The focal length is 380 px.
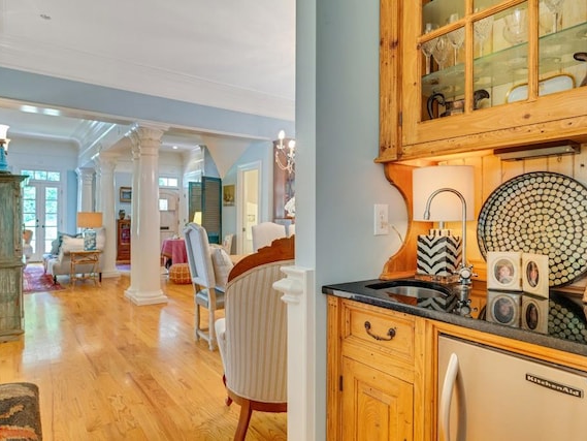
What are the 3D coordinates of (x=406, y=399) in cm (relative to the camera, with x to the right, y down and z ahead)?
(35, 55, 118)

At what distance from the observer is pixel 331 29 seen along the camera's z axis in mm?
1447

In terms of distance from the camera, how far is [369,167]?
1569mm

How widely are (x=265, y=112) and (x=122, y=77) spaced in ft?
6.62

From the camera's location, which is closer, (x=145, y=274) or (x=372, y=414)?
(x=372, y=414)

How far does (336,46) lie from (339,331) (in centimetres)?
107

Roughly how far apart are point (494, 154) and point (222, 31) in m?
2.99

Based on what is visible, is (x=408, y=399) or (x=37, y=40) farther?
(x=37, y=40)

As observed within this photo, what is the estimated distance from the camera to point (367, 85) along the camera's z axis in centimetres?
156

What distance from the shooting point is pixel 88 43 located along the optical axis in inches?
156

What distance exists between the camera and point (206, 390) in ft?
8.60

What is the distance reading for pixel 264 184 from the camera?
6.23 metres

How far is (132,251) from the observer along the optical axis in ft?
17.7

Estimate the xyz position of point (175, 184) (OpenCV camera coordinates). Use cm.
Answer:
(-340, -105, 1117)

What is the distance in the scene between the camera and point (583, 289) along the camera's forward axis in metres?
1.29

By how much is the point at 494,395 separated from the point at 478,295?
406 mm

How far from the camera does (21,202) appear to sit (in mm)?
3907

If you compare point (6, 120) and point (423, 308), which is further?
point (6, 120)

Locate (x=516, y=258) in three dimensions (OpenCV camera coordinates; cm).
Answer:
(75, 13, 128)

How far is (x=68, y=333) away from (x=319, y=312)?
141 inches

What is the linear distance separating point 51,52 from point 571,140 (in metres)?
4.71

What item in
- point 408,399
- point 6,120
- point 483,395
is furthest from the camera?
point 6,120

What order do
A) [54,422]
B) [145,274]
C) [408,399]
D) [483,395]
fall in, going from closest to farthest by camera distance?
[483,395] → [408,399] → [54,422] → [145,274]
